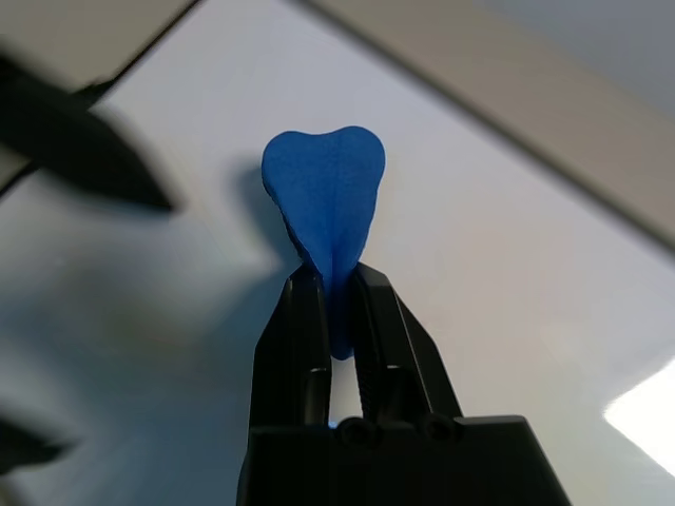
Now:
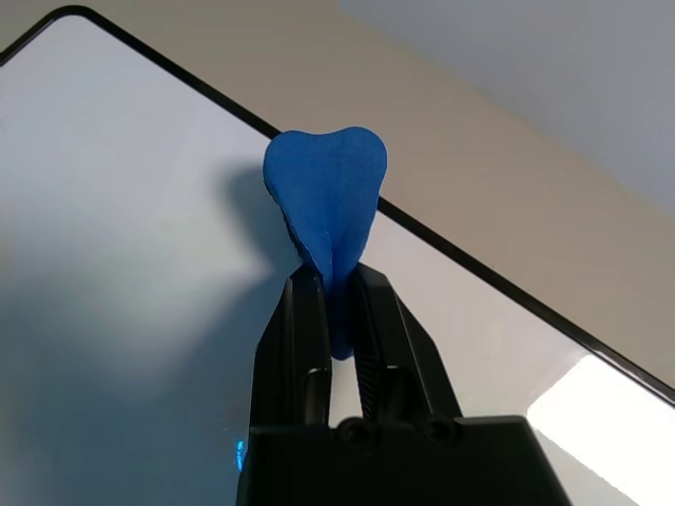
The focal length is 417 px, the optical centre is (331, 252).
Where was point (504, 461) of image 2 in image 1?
on the gripper
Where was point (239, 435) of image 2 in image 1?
hidden
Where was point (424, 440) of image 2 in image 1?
on the gripper
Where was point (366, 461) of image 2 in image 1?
on the gripper
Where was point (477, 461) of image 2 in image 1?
on the gripper
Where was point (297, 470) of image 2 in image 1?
on the gripper
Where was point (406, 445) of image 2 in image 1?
on the gripper
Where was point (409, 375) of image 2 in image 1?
on the gripper
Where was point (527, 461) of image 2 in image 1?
on the gripper
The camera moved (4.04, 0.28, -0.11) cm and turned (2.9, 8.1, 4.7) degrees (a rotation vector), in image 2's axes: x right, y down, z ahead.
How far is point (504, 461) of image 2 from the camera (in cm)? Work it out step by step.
Match in image 1: it moves with the camera, so can't triangulate
Depth ≈ 6.4 cm
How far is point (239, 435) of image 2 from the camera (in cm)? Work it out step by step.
Match in image 1: hidden, so can't triangulate
Depth ≈ 15.6 cm
